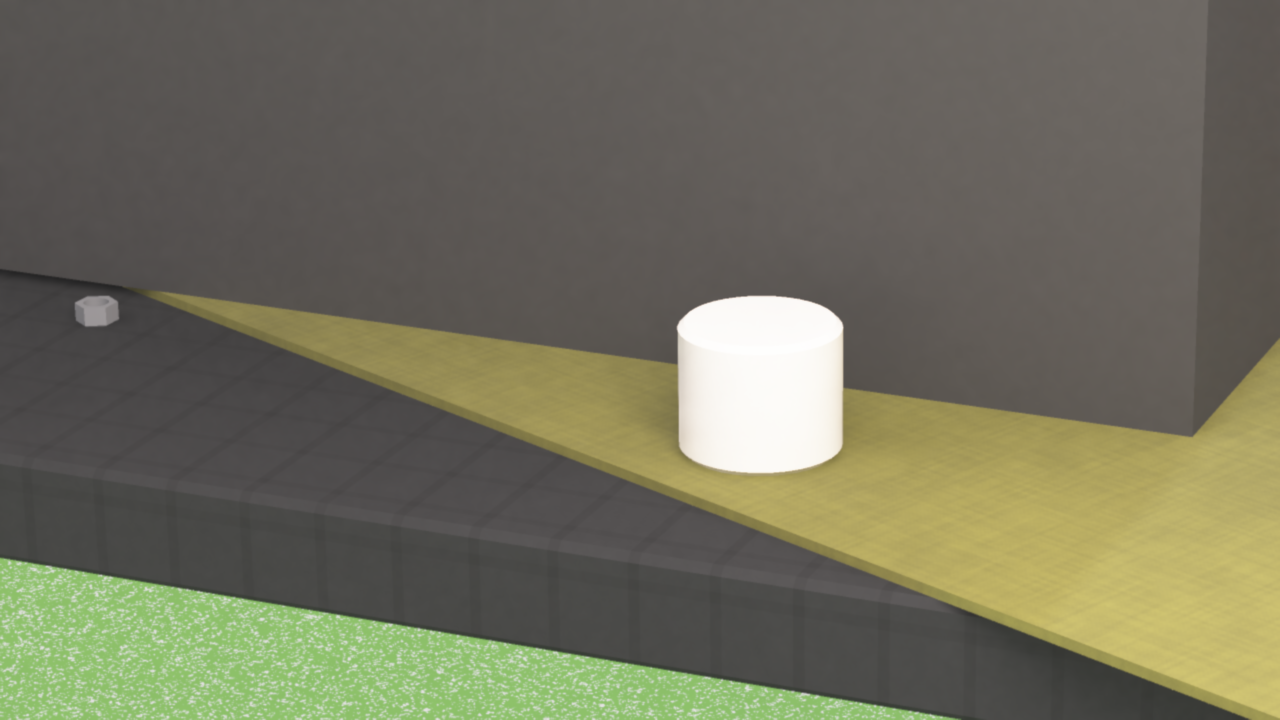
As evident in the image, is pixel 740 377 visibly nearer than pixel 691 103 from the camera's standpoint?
Yes

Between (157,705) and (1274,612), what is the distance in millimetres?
2241

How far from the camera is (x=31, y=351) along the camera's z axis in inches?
37.86

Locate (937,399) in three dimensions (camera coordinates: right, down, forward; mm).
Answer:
(72, 10, 910)

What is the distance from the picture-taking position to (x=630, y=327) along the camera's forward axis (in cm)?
94.0

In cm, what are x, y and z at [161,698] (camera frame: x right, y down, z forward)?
(-37.6, 26.6, 297.2)

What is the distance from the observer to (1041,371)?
2.939 feet

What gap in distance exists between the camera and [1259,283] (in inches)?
36.35

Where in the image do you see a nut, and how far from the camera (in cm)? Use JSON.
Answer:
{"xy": [96, 311], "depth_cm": 97.7}

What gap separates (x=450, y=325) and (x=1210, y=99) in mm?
211

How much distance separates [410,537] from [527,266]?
116 millimetres

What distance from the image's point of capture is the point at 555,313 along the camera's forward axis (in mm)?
948

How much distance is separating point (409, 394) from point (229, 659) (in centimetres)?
214.4

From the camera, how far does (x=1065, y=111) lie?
872 mm

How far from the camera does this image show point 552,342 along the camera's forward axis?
0.951 meters

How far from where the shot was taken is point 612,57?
3.011ft

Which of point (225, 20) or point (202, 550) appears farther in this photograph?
point (225, 20)

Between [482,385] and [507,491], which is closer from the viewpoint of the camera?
[507,491]
